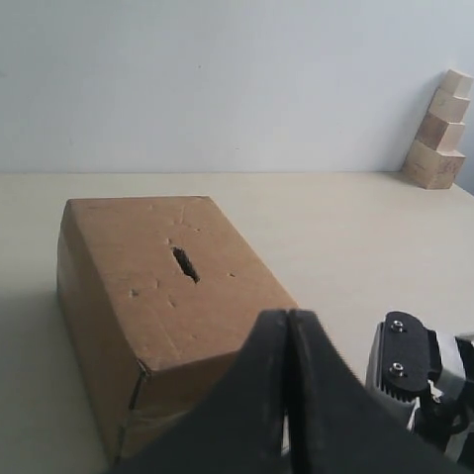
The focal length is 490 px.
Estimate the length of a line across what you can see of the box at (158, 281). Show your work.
Actual size ~ 16.3 cm
Opposite edges: (75, 349), (230, 223)
Size in the image = sqrt((230 - 75)**2 + (349 - 223)**2) = 200 px
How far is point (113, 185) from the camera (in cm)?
65.6
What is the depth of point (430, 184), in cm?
101.4
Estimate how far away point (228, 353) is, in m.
0.314
